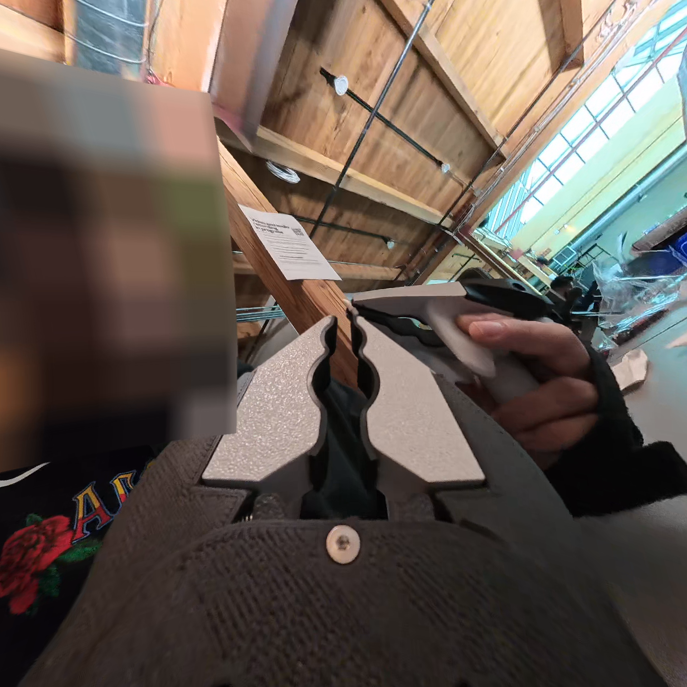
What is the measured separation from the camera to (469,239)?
15.995ft

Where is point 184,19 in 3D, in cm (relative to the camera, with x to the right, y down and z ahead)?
(-74.8, -152.1, 135.2)

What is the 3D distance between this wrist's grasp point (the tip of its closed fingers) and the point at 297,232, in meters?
1.219

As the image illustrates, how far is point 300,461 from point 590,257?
616.2 cm

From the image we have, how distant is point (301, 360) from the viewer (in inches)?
3.96

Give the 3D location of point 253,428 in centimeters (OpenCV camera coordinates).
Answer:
(-2.4, 2.2, 7.5)

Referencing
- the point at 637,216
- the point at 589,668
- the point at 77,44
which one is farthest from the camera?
the point at 637,216

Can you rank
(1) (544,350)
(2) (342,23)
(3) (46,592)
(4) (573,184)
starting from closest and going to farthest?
1. (1) (544,350)
2. (3) (46,592)
3. (2) (342,23)
4. (4) (573,184)

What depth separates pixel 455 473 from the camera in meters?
0.065

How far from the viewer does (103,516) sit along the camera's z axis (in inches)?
8.35

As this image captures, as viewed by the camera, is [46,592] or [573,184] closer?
[46,592]

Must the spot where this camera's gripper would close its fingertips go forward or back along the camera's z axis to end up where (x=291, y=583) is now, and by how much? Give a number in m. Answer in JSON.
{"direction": "back", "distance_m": 0.108}

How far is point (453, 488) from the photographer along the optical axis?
6.3 centimetres

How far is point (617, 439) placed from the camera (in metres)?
0.138

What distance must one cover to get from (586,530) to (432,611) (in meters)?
0.242

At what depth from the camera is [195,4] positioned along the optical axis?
1.334 metres

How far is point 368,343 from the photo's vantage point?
11.0cm

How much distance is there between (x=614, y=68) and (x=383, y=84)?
382.8cm

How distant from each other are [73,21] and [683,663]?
6.488 ft

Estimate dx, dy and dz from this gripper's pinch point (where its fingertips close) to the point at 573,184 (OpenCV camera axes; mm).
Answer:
(3886, -2679, 4728)

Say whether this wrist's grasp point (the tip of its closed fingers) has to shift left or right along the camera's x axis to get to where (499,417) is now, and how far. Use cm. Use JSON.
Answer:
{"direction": "right", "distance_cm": 8.9}

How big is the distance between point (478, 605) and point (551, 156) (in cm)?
680.5

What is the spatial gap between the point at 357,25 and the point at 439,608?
336.1cm

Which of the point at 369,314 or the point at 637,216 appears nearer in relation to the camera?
the point at 369,314

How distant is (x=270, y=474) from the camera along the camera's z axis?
0.211ft

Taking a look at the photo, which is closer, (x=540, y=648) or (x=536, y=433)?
(x=540, y=648)

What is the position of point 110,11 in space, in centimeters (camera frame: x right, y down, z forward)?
(-86.5, -123.0, 106.8)
